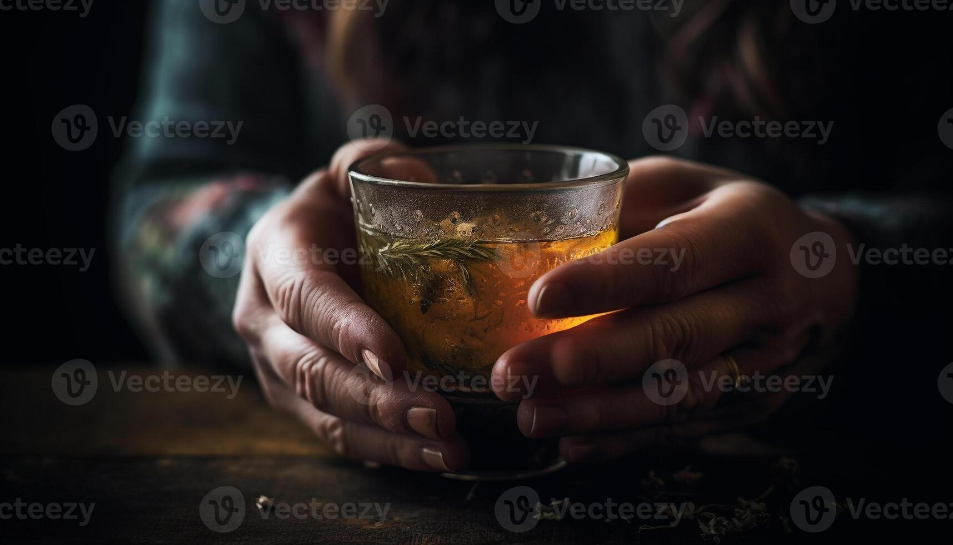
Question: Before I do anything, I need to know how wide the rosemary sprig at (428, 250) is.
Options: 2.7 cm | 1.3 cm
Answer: 1.3 cm

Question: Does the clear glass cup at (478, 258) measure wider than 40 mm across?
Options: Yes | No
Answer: Yes

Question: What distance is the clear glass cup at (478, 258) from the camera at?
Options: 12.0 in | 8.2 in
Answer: 12.0 in

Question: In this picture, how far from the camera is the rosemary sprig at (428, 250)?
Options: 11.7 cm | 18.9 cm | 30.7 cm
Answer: 30.7 cm

